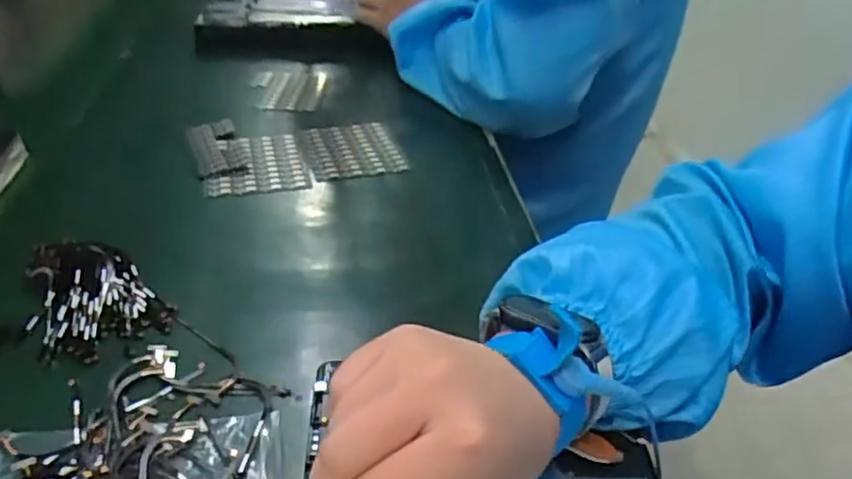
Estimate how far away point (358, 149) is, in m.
0.570
